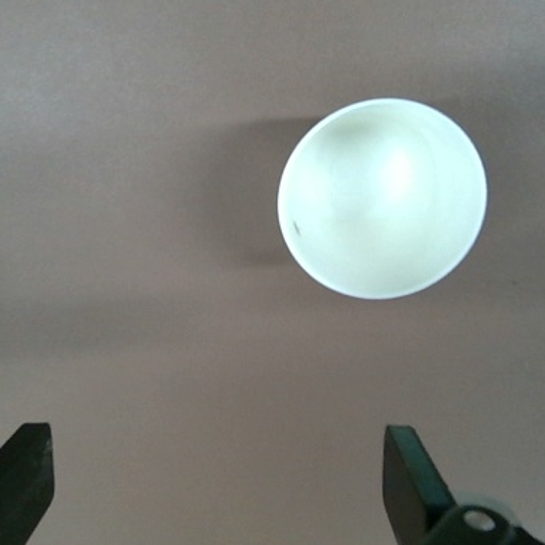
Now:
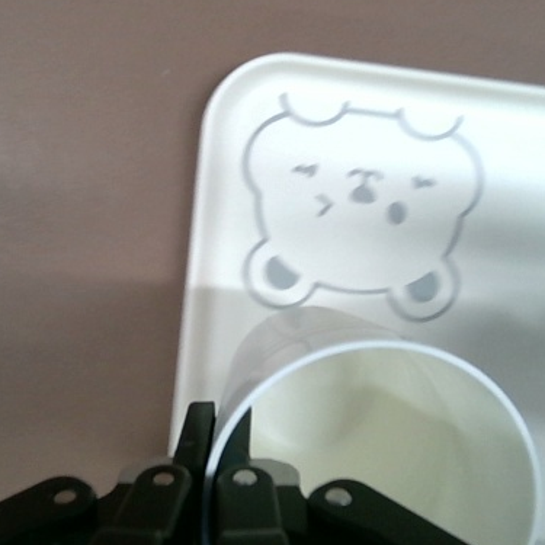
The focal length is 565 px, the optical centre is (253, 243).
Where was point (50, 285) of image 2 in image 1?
out of view
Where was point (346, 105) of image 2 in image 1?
out of view
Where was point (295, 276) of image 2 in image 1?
out of view
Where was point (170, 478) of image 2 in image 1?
on the gripper
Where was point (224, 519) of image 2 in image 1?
on the gripper
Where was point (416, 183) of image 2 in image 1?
out of view
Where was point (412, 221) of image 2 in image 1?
out of view
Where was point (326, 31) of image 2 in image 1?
out of view
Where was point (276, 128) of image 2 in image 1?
out of view
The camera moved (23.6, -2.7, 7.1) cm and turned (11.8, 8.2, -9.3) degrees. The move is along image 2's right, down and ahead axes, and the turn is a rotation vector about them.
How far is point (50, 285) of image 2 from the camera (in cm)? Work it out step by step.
Match in image 1: out of view, so can't triangulate
Estimated depth ≈ 23.5 cm
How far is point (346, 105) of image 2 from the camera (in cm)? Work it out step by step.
Match in image 1: out of view, so can't triangulate
Estimated depth ≈ 23.5 cm
